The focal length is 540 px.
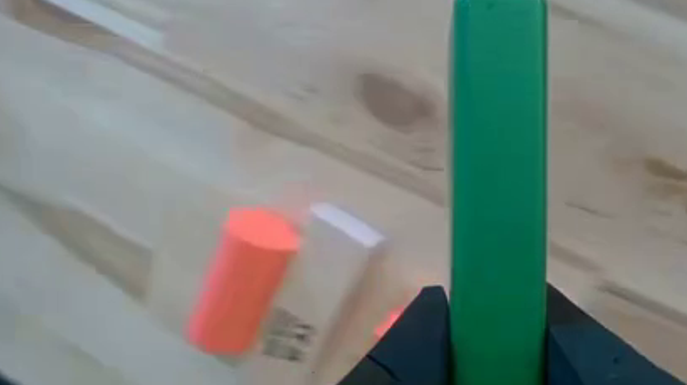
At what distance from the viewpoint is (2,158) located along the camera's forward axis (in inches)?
12.60

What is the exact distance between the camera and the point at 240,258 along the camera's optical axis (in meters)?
0.237

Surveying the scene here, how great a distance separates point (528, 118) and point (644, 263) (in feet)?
0.473

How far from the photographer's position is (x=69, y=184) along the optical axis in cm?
30.4

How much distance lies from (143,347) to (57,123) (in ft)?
0.407

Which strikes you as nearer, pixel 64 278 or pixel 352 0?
pixel 352 0

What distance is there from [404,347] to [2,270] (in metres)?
0.333

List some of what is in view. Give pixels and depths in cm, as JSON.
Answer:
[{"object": "tan block", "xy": [320, 273], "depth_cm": 23.6}, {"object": "green bar block", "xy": [496, 181], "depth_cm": 8.1}, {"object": "red-orange cylinder", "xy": [238, 283], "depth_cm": 24.2}]

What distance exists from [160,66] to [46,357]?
0.196 meters

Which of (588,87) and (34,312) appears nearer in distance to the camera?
(588,87)

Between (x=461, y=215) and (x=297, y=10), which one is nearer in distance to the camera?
(x=461, y=215)

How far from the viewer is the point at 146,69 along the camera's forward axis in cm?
26.8

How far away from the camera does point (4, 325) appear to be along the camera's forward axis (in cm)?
35.2

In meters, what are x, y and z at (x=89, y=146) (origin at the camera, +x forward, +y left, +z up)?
(0.293, 0.124, 0.022)

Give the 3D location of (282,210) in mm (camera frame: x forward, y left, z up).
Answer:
(253, 26, -8)

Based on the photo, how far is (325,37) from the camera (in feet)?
0.743

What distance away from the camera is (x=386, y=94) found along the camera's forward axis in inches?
8.67

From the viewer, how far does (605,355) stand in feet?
0.226
